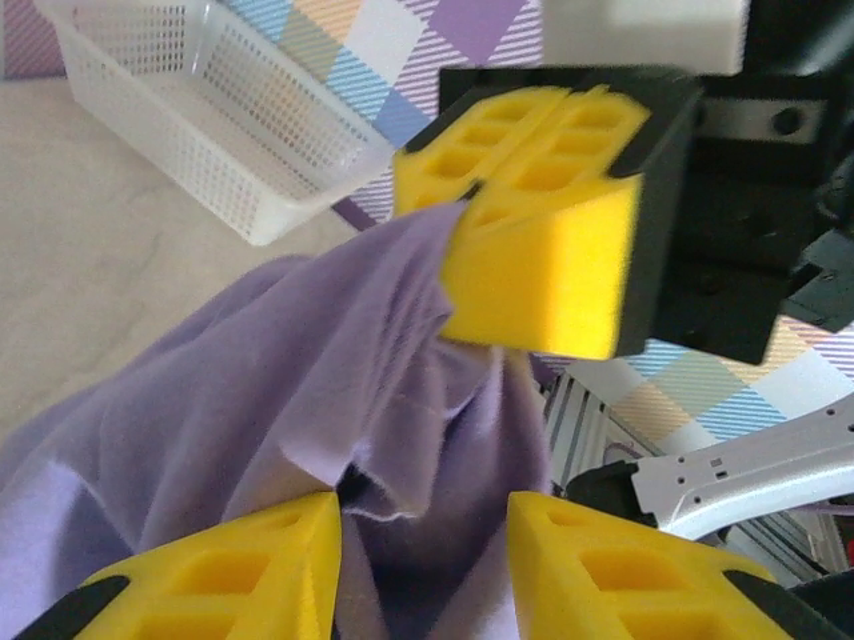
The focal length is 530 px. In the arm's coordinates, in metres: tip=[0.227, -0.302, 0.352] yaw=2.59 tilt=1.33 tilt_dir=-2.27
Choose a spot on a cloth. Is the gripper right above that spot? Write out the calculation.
Cloth: pixel (286, 386)
Where the gripper would land: (394, 543)
Gap right in the picture ≈ -0.030 m
Gap up in the picture ≈ 0.016 m
Picture right, in the arm's axes = (cos(yaw), sin(yaw)) = (cos(2.59), sin(2.59)) = (-0.852, 0.524)
Picture up, in the arm's axes = (-sin(yaw), cos(yaw)) = (-0.524, -0.852)
Move = gap right · picture right + gap up · picture up = -0.030 · (-0.852, 0.524) + 0.016 · (-0.524, -0.852) = (0.017, -0.029) m
Target = tip + move = (0.227, -0.302) + (0.017, -0.029) = (0.244, -0.331) m
Length of the move = √(0.017² + (-0.029)²) = 0.034 m
Lined up (within 0.02 m)? 0.034 ≥ 0.02, so no
